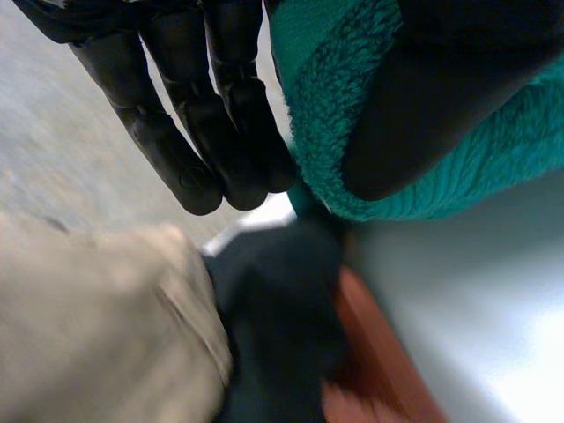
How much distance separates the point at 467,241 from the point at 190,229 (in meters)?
0.42

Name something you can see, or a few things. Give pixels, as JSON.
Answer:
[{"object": "green towel", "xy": [493, 150]}]

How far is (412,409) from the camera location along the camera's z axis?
0.18 metres

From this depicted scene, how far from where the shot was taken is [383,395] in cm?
18.9

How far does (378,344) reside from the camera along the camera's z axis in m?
0.22

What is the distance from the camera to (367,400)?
0.19 metres

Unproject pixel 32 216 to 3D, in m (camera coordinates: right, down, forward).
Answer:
(-0.373, 0.003, 0.510)

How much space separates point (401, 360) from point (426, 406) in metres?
0.03

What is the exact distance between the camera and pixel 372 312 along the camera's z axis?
0.24 meters

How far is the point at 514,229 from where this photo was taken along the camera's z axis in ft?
0.82

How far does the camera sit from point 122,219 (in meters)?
0.54

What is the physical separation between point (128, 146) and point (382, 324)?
45.3 centimetres

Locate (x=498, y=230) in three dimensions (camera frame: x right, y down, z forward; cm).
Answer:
(16.1, 1.2, 25.7)

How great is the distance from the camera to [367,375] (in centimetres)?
20.1

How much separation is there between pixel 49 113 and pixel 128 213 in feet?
0.58
